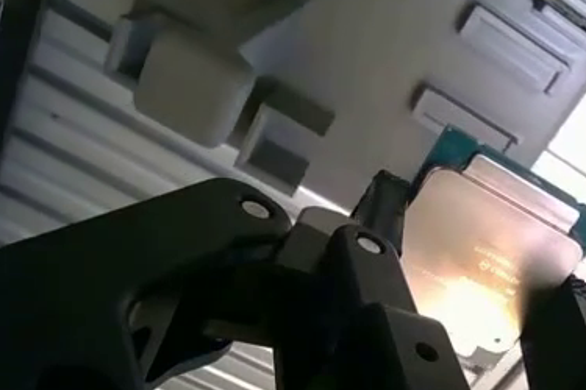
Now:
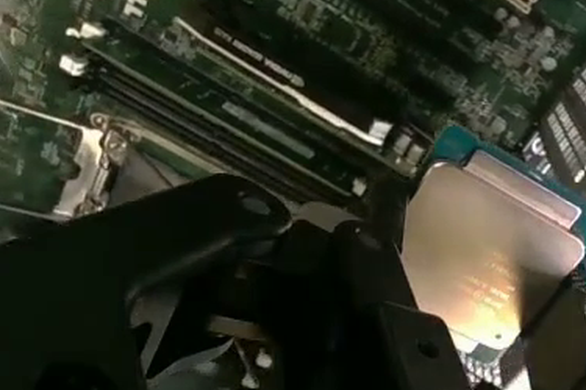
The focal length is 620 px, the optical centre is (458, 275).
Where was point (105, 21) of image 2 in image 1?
out of view
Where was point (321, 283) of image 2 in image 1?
on the gripper
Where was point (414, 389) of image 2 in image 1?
on the gripper
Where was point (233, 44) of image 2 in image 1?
out of view
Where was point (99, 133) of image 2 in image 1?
out of view
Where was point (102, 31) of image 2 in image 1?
out of view
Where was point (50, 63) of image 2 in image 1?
out of view
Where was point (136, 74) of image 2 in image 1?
out of view
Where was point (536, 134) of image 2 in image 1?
out of view
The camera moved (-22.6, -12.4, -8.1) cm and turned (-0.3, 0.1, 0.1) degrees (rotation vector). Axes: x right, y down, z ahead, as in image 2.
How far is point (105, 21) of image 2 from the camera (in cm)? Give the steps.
In image 1: out of view, so can't triangulate
Depth by eye ≈ 29.3 cm
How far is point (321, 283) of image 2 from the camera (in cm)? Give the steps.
In image 1: it moves with the camera, so can't triangulate
Depth by eye ≈ 10.6 cm
